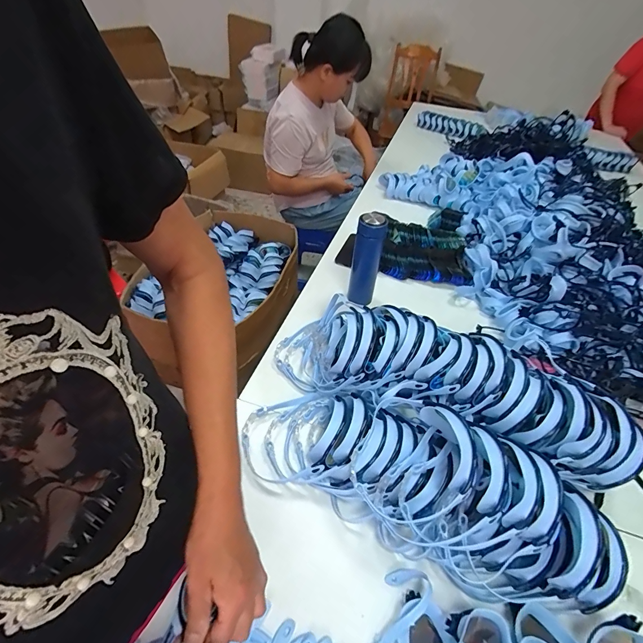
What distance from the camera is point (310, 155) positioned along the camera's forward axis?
1525 mm

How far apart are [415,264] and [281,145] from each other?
79.7 cm

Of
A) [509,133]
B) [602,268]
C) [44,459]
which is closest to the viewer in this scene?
[44,459]

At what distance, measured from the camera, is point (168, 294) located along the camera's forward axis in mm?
402

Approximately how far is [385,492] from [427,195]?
113.6cm

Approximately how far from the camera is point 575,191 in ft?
3.748

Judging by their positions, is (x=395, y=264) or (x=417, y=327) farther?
(x=395, y=264)

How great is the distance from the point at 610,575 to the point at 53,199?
2.409 ft

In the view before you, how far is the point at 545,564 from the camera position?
0.478 m

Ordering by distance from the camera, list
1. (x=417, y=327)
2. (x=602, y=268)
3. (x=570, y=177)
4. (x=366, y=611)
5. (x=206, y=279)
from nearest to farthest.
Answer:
(x=206, y=279), (x=366, y=611), (x=417, y=327), (x=602, y=268), (x=570, y=177)

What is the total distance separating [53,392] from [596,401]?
0.749m

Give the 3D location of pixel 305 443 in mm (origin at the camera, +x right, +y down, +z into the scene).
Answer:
(-29, 217, 636)

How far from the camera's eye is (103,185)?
248 millimetres

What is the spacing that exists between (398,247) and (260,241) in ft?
1.608

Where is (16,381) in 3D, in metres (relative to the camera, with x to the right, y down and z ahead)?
(-0.157, 0.031, 0.185)

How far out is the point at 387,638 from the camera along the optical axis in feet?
1.477

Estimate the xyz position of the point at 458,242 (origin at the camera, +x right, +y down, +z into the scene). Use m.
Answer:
(0.415, -0.240, 1.086)

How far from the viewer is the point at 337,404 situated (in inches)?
25.52

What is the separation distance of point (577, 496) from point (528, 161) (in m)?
1.183

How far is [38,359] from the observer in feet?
0.621

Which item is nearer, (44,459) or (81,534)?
(44,459)

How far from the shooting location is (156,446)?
0.330 meters

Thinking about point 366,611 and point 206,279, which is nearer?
point 206,279
